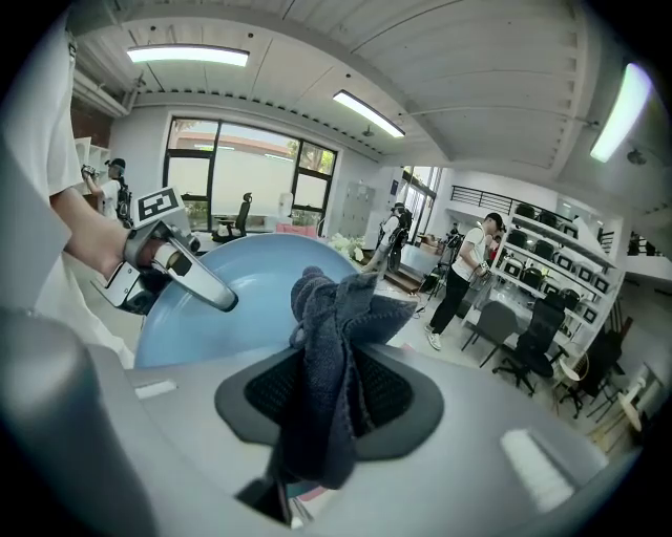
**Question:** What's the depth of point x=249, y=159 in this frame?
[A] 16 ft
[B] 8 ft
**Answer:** B

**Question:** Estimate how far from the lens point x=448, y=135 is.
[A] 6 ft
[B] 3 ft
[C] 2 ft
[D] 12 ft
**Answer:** A

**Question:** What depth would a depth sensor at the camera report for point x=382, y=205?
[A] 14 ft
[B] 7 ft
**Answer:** A

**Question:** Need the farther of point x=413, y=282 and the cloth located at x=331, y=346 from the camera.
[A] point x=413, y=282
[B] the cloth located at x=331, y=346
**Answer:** A

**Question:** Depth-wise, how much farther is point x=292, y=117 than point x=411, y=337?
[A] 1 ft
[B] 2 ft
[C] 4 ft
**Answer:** B

